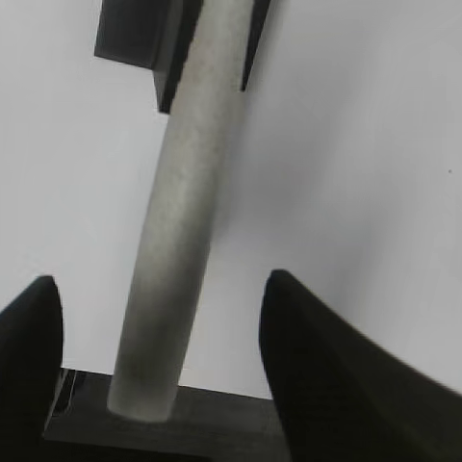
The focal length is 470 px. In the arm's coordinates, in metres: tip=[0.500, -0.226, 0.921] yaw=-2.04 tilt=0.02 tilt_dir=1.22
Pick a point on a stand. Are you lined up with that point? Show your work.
Stand: at (140, 29)
Spot straight below the gripper: (164, 312)
Offset right in the image: about -0.012 m
Offset up in the image: about 0.059 m
Image right, in the arm's axes = (cos(yaw), sin(yaw)) = (cos(-2.04), sin(-2.04)) = (-0.452, -0.892)
Image up, in the arm's axes = (-sin(yaw), cos(yaw)) = (0.892, -0.452)
Move = offset right * image right + offset up * image up = -0.012 * (-0.452, -0.892) + 0.059 * (0.892, -0.452) = (0.058, -0.016) m
New position = tip + move = (0.500, -0.226) + (0.058, -0.016) = (0.558, -0.242) m
Length of the move = sqrt(0.058^2 + (-0.016)^2) = 0.060 m
Lined up (within 0.02 m)? 0.060 >= 0.02, so no
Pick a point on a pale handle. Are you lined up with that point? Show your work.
Pale handle: at (182, 213)
Spot straight below the gripper: (164, 312)
Offset right in the image: about 0.004 m
Offset up in the image: about 0.028 m
Image right, in the arm's axes = (cos(yaw), sin(yaw)) = (cos(-2.04), sin(-2.04)) = (-0.452, -0.892)
Image up, in the arm's axes = (-sin(yaw), cos(yaw)) = (0.892, -0.452)
Move = offset right * image right + offset up * image up = 0.004 * (-0.452, -0.892) + 0.028 * (0.892, -0.452) = (0.023, -0.016) m
New position = tip + move = (0.500, -0.226) + (0.023, -0.016) = (0.523, -0.242) m
Length of the move = sqrt(0.023^2 + (-0.016)^2) = 0.028 m
Lined up (within 0.02 m)? 0.028 >= 0.02, so no
